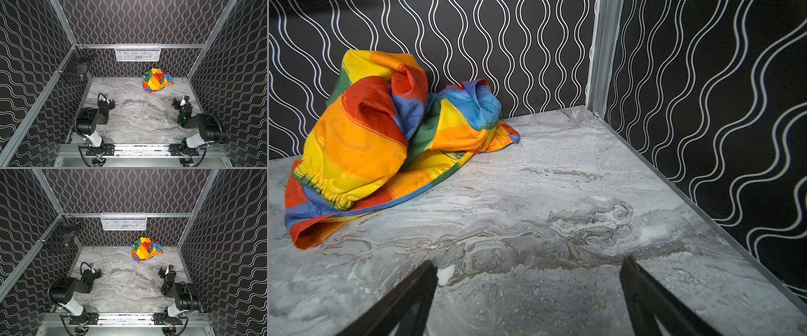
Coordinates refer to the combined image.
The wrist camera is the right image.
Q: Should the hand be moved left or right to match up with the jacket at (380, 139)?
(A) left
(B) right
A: (A) left
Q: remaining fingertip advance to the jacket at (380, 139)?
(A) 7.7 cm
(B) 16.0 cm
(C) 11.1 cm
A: (B) 16.0 cm
